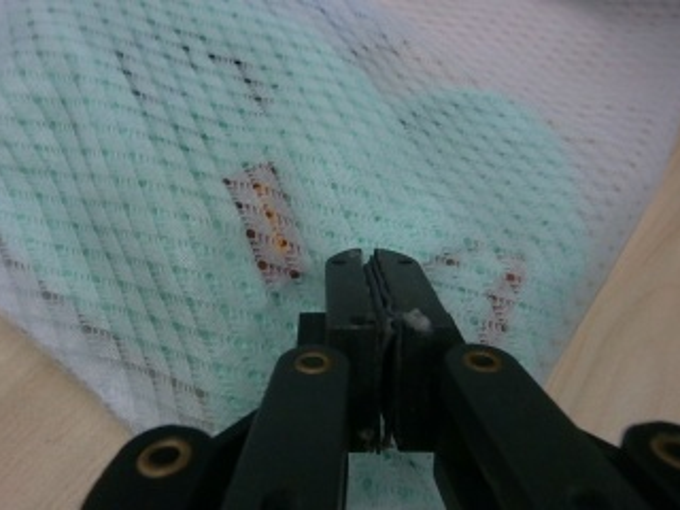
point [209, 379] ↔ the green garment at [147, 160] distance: 0.060 m
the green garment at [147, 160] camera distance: 0.118 m
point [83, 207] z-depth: 0.103 m
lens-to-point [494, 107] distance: 0.164 m
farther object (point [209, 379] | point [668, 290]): point [668, 290]
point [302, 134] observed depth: 0.138 m
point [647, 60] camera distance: 0.186 m
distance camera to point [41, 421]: 0.110 m
